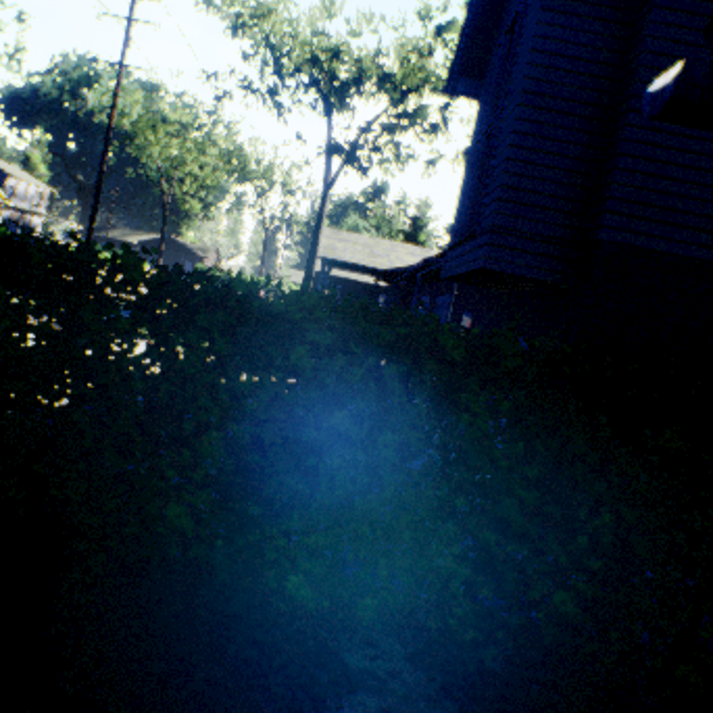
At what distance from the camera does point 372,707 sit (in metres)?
3.93

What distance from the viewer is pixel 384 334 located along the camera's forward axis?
4418mm

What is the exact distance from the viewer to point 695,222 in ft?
25.5

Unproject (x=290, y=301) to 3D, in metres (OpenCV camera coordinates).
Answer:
(-0.49, -0.40, 4.81)

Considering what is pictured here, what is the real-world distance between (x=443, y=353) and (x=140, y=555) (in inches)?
108

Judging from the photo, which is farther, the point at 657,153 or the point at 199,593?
the point at 657,153

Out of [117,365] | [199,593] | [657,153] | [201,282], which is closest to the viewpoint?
[117,365]

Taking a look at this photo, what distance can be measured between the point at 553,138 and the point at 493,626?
5.86 metres

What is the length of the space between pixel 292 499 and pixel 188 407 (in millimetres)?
946

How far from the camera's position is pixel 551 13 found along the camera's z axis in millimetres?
8082

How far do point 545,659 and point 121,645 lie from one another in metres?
3.01

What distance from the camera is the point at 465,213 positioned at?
10.9 m

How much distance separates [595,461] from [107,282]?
3457mm

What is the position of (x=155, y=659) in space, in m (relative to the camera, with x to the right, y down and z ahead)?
(-1.16, 1.72, 3.79)

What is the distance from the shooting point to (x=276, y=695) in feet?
12.3

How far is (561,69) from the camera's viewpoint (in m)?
8.14

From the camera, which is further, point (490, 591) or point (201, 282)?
point (201, 282)

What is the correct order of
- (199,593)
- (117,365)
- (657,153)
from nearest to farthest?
(117,365) < (199,593) < (657,153)

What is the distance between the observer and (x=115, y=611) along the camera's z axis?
4.20m

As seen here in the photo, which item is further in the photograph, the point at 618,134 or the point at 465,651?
the point at 618,134

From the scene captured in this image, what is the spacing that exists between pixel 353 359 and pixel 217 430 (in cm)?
105

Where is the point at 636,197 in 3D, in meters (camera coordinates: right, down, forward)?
(3.16, -1.82, 7.74)

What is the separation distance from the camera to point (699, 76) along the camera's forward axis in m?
1.94
